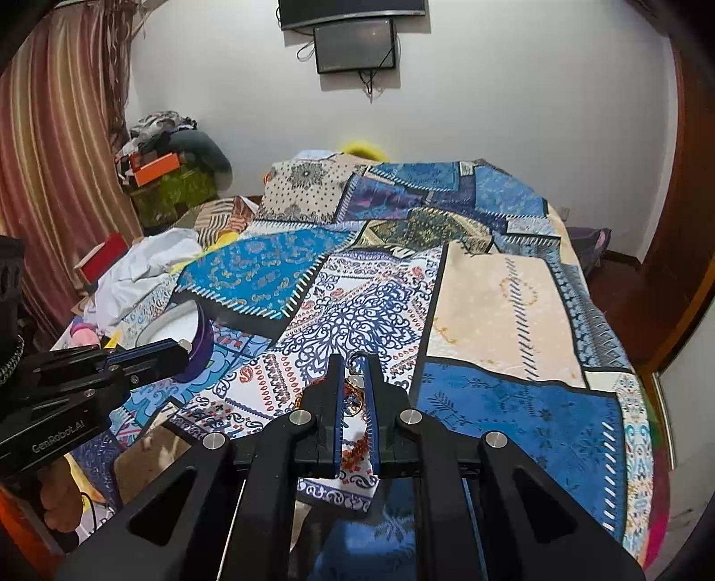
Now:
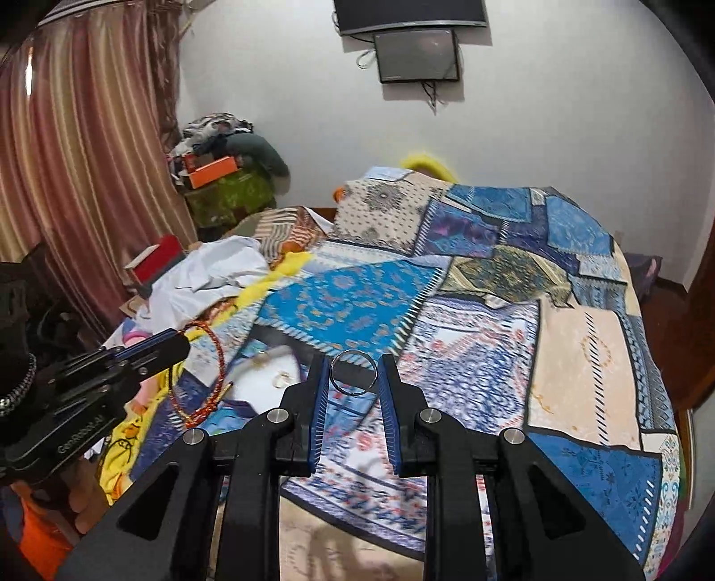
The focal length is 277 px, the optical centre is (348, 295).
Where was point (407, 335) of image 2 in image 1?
[307, 286]
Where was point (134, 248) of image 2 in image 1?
[83, 249]
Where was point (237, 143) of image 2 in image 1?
[180, 140]
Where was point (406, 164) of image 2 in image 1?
[343, 151]
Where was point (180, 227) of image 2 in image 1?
[126, 226]
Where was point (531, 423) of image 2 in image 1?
[429, 353]
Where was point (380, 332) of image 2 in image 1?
[282, 285]
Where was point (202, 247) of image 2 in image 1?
[144, 241]
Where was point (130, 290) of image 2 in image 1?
[82, 293]
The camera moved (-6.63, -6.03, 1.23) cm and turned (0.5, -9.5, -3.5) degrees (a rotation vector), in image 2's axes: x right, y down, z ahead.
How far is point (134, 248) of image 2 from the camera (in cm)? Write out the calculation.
Match in image 1: (83, 249)
Lens distortion: too large to triangulate
Estimated depth ≈ 135.1 cm
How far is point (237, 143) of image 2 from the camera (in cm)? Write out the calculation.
Match in image 1: (180, 140)
Lens distortion: too large to triangulate
Estimated depth ≈ 132.1 cm
